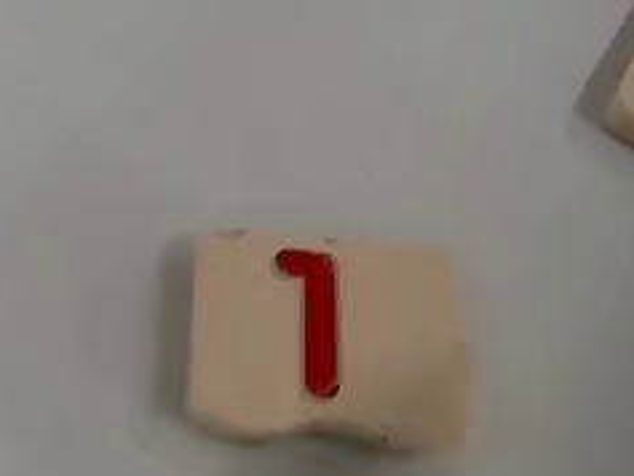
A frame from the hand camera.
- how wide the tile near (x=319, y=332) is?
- 1.4 inches
